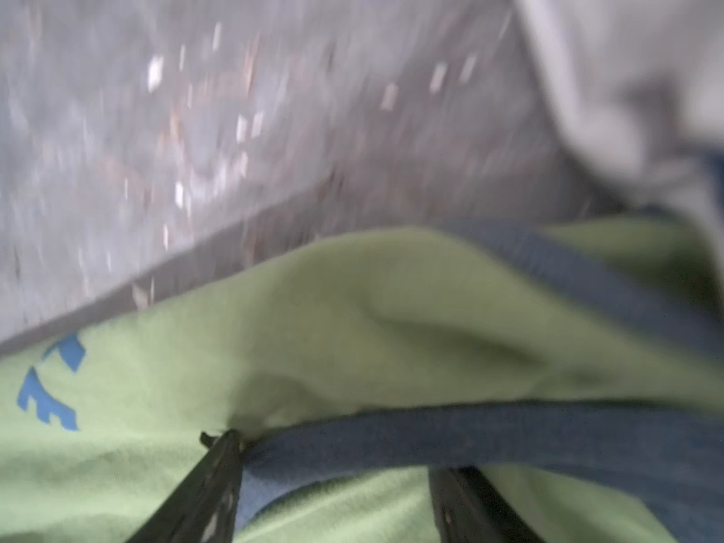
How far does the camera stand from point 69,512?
113mm

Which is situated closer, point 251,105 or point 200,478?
point 200,478

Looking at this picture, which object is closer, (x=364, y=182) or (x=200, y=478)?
(x=200, y=478)

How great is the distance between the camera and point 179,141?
9.9 centimetres

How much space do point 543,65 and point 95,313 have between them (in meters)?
0.168

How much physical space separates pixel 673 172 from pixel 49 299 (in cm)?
21.1

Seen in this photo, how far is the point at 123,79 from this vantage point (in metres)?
0.099

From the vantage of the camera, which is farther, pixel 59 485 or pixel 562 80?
pixel 59 485

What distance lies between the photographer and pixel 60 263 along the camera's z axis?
0.376 ft

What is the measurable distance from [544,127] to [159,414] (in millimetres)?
138

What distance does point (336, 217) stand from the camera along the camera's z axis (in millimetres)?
93

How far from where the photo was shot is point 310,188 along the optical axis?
93 millimetres

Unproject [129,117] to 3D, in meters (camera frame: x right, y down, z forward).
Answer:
(-0.082, -0.050, 0.100)

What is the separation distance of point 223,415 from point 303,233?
0.194 ft

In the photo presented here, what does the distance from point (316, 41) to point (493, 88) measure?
0.051 m

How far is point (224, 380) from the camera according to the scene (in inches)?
3.56

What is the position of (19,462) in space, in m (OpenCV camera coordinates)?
(-0.134, 0.070, 0.109)

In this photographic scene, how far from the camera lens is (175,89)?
96 mm

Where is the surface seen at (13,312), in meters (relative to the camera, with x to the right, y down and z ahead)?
(-0.154, 0.017, 0.123)

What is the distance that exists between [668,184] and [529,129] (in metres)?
0.033

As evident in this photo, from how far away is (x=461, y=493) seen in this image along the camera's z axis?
71 millimetres
